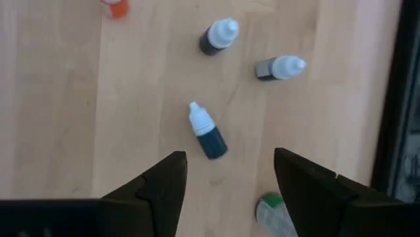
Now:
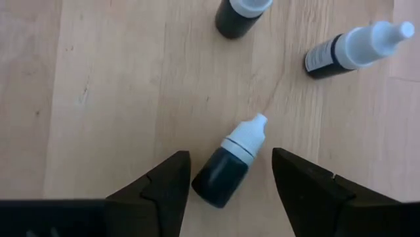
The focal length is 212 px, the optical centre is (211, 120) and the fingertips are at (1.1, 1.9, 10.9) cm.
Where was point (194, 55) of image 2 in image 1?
[185, 64]
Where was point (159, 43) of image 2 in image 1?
[163, 56]
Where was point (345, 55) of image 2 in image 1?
[275, 72]
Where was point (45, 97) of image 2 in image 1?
[92, 92]
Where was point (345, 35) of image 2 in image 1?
[274, 61]
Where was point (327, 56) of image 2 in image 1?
[267, 71]
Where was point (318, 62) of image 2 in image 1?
[262, 73]
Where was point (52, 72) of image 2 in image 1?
[96, 75]
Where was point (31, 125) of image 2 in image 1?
[85, 111]
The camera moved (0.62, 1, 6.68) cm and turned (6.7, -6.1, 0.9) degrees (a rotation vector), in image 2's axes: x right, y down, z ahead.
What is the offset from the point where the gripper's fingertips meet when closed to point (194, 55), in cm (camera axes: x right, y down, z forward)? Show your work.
Match in image 1: (185, 64)
Lens distortion: small
Without the rotation = (185, 64) rotated by (-6.7, 6.1, -0.9) degrees = (207, 90)
Disparity in y = 90 - 55 = 35 px
Pixels from centre = 90 - 120 = -30 px
Depth = (focal length × move down - pixels from centre × move ahead) / disparity = (212 × 1 - (-30) × 6.68) / 35 = (212 - (-200.4)) / 35 = 412.4 / 35 = 11.8 cm
Right of the camera = (x - centre x) × depth / focal length = (194 - 211) × 11.8 / 212 = -0.9 cm
Down from the camera = (y - centre y) × depth / focal length = (55 - 120) × 11.8 / 212 = -3.6 cm
From the fingertips = (right, down, depth) - fingertips = (-0.9, -3.6, 11.8) - (1.1, 1.9, 10.9) = (-2.0, -5.5, 0.9) cm
Between the fingers? no
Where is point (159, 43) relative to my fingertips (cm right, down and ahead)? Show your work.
Match in image 1: (163, 56)
Lens distortion: small
Without the rotation = (163, 56) rotated by (-6.7, 6.1, -0.9) degrees = (186, 84)
Disparity in y = 84 - 43 = 41 px
Pixels from centre = 84 - 120 = -36 px
Depth = (focal length × move down - pixels from centre × move ahead) / disparity = (212 × 1 - (-36) × 6.68) / 41 = (212 - (-240.48)) / 41 = 452.48 / 41 = 11.0 cm
Right of the camera = (x - centre x) × depth / focal length = (159 - 211) × 11.0 / 212 = -2.7 cm
Down from the camera = (y - centre y) × depth / focal length = (43 - 120) × 11.0 / 212 = -4.0 cm
From the fingertips = (right, down, depth) - fingertips = (-2.7, -4.0, 11.0) - (1.1, 1.9, 10.9) = (-3.8, -5.9, 0.1) cm
Between the fingers? no
